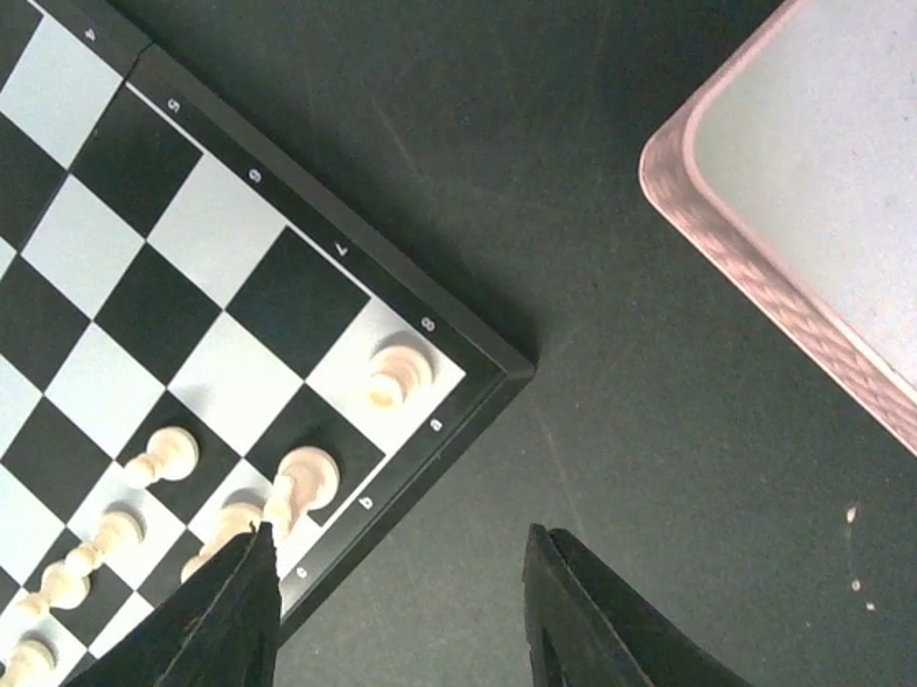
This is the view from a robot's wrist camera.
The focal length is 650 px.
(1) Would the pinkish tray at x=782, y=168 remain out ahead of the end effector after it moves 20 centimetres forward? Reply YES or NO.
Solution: NO
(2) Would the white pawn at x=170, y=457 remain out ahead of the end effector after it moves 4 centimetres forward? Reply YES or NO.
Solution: YES
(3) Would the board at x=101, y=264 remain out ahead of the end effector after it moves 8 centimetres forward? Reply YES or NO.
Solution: YES
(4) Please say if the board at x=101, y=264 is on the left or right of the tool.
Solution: left
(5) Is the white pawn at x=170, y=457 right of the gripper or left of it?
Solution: left
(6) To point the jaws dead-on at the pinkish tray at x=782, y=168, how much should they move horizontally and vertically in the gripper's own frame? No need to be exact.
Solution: right by 10 centimetres, up by 4 centimetres
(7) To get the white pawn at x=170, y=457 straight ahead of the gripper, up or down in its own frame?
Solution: down
